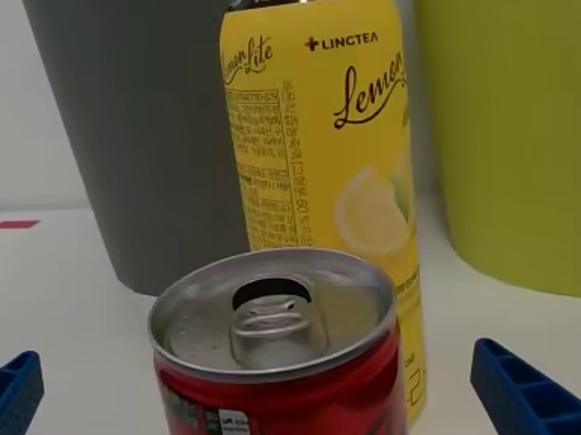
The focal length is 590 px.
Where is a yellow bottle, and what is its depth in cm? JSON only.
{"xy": [313, 71], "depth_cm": 17.7}
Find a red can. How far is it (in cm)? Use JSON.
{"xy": [286, 411], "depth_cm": 10.3}
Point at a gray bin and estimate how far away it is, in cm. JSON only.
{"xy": [125, 11], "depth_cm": 29.0}
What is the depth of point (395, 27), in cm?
19.0
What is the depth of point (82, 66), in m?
0.31
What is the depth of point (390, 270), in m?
0.20
